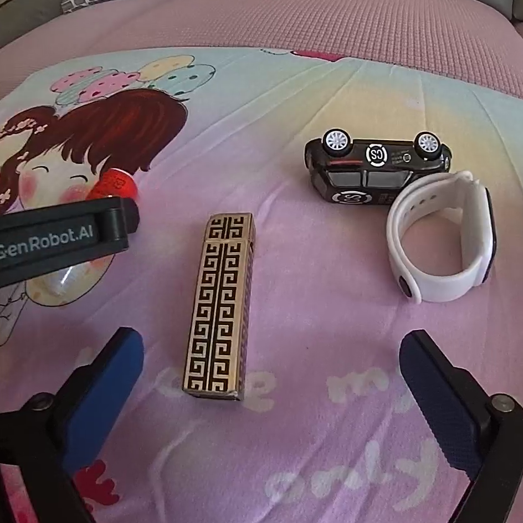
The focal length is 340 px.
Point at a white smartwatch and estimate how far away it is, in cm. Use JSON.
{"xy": [433, 192], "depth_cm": 14.4}
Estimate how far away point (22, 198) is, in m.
0.205
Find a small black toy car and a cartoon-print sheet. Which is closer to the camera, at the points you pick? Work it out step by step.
Small black toy car: at (365, 170), depth ≈ 14.8 cm
Cartoon-print sheet: at (328, 465), depth ≈ 9.9 cm
Compare the depths: 9.9 < 14.8
Closer to the camera: cartoon-print sheet
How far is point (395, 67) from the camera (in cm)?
26.2
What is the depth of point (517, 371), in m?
0.104
